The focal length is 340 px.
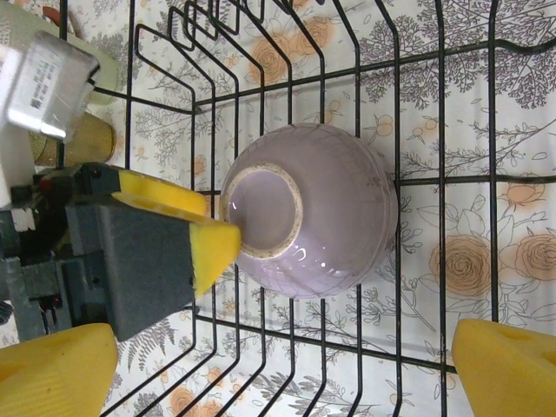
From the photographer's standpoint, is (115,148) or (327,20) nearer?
(327,20)

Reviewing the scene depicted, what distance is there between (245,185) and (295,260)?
0.049 meters

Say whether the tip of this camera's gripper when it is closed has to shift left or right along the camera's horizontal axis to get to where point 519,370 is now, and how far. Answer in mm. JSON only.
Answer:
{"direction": "right", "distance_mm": 48}

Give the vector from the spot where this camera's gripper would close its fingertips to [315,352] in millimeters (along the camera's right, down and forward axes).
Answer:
(26, 76, 169)

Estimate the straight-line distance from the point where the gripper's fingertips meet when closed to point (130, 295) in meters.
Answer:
0.075

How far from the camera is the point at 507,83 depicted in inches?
7.93

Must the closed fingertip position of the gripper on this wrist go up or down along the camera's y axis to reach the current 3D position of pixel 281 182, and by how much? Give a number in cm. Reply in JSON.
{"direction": "up", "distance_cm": 4.9}

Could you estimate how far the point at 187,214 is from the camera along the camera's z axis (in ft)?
0.521

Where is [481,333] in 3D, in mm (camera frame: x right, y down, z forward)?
(49, 30, 81)

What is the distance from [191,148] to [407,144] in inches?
7.55

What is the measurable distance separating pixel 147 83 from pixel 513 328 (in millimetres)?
395

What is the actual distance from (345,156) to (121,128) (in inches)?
12.61

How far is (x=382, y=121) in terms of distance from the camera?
239 millimetres

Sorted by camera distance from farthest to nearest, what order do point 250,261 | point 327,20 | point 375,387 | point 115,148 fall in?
point 115,148
point 327,20
point 375,387
point 250,261

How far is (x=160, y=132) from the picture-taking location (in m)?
0.362

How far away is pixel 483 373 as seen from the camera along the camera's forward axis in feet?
0.267

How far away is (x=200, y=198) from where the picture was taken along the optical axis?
0.812 feet

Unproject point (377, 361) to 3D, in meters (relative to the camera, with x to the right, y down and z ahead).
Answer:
(0.068, 0.108, 0.238)

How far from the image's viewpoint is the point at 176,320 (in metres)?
0.342

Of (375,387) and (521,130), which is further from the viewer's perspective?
(375,387)

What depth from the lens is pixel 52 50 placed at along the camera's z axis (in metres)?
0.144

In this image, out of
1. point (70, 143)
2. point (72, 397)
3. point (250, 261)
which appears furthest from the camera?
point (70, 143)

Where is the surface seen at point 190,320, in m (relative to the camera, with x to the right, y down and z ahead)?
(-0.088, 0.110, 0.332)

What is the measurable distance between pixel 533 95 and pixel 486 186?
57 millimetres

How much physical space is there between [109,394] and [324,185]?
39.8cm

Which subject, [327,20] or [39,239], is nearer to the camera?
[39,239]

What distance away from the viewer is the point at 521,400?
0.069m
